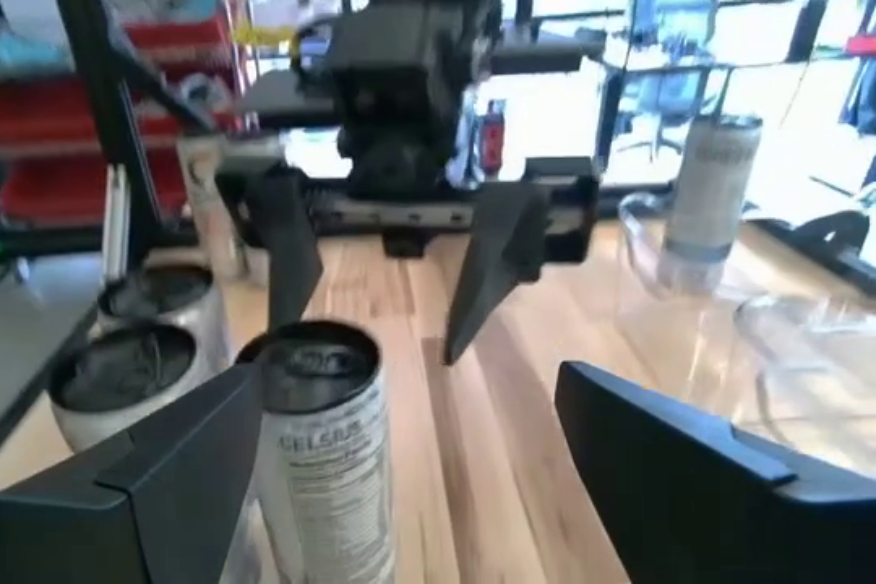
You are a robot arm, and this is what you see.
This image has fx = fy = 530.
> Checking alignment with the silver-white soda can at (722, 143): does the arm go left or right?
Should be right.
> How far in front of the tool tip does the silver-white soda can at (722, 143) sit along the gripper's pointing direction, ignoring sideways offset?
Approx. 14 in.
